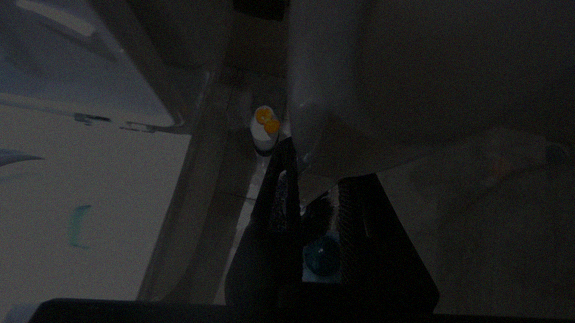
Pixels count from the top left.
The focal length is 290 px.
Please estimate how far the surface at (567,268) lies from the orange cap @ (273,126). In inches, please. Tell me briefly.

Close to 34.3 inches.

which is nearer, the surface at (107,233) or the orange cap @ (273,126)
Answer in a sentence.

That's the surface at (107,233).

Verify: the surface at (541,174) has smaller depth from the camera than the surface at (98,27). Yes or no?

No

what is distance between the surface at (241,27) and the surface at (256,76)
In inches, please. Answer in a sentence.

The distance is about 6.6 inches.

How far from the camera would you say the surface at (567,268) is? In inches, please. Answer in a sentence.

I'd say 29.7 inches.

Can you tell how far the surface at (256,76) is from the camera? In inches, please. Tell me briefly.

Close to 34.2 inches.

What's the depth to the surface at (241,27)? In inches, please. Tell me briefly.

Estimated at 28.6 inches.

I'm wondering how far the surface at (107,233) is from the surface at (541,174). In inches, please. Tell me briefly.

Roughly 42.1 inches.

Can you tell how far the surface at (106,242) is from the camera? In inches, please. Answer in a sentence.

The surface at (106,242) sits about 13.8 inches away.

